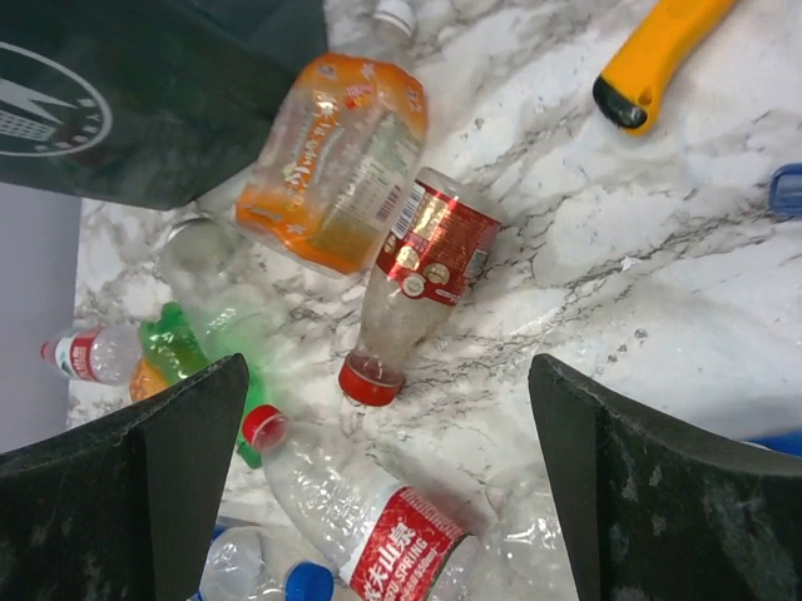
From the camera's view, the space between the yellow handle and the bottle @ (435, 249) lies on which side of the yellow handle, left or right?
Left
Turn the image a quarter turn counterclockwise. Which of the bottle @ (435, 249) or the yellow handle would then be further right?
The bottle
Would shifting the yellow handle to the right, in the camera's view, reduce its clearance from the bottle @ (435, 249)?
No
